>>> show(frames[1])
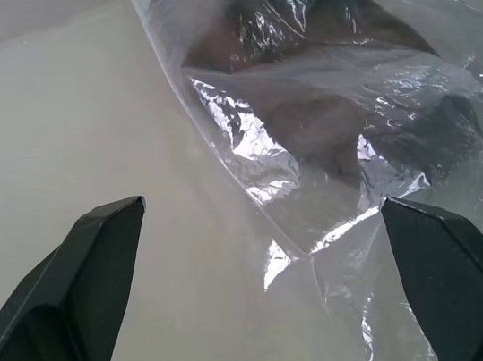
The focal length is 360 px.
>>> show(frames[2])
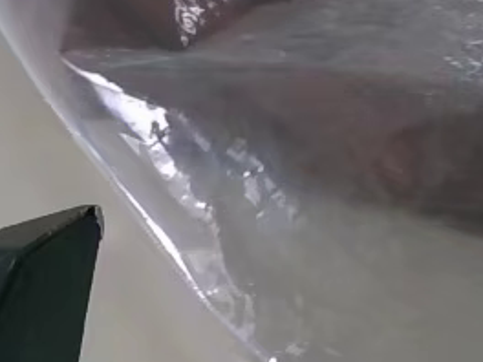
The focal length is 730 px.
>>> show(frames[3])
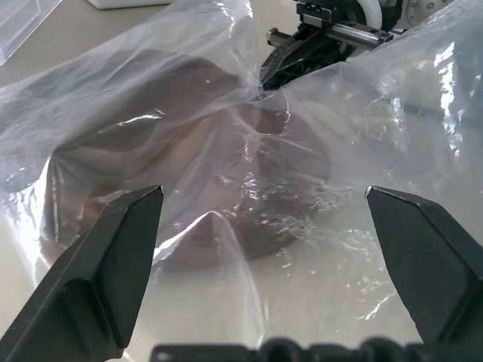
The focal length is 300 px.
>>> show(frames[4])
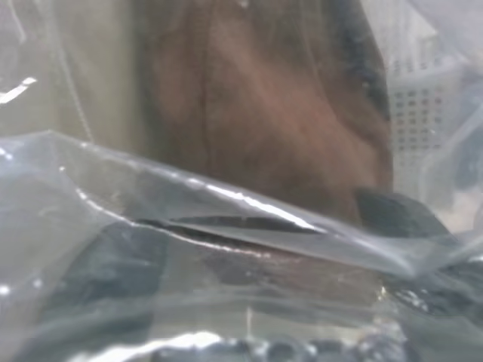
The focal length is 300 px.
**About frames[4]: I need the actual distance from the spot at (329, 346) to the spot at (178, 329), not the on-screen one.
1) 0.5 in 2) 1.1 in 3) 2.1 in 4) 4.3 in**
3

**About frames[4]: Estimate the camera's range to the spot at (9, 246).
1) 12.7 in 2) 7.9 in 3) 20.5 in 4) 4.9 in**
4

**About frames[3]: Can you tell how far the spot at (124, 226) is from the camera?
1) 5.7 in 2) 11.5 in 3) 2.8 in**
3

